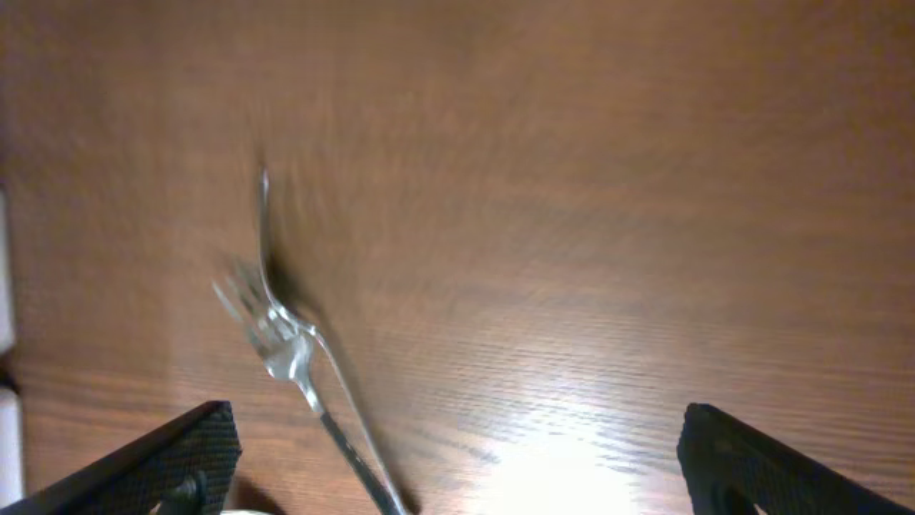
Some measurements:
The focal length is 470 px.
Which side would I find the thin metal utensil on relative to my fingers, left or right?
1. left
2. right
1
How far should I advance the hand so its fingertips are level with the thin metal utensil?
1. 8.7 inches
2. 4.4 inches
2
